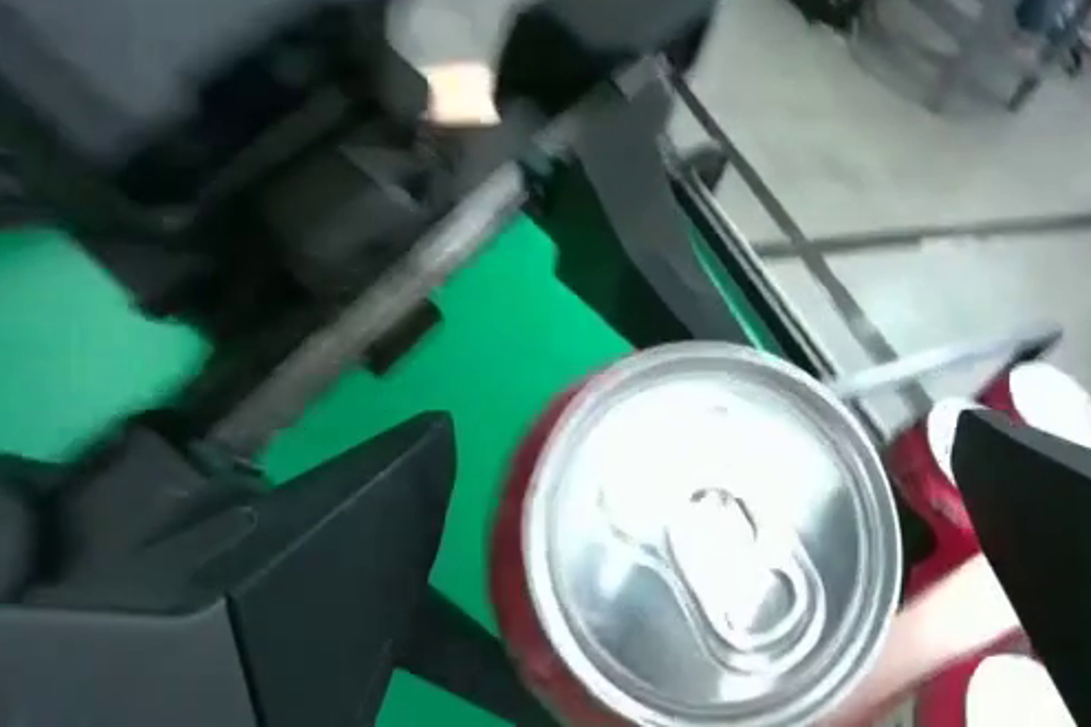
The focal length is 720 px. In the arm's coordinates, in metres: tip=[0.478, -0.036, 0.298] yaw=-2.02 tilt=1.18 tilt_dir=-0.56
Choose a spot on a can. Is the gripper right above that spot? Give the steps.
Can: pixel (697, 540)
Spot straight below the gripper: (721, 449)
Error right in the picture ≈ -0.004 m
Error up in the picture ≈ -0.015 m
Picture right, in the arm's axes = (cos(yaw), sin(yaw)) = (cos(-2.02), sin(-2.02)) = (-0.434, -0.901)
Picture up, in the arm's axes = (-sin(yaw), cos(yaw)) = (0.901, -0.434)
Move = error right × picture right + error up × picture up = -0.004 × (-0.434, -0.901) + (-0.015) × (0.901, -0.434) = (-0.012, 0.010) m
Target = tip + move = (0.478, -0.036) + (-0.012, 0.010) = (0.466, -0.026) m
Length of the move = √((-0.012)² + 0.010²) = 0.016 m
Lined up (within 0.02 m)? 0.016 < 0.02, so yes
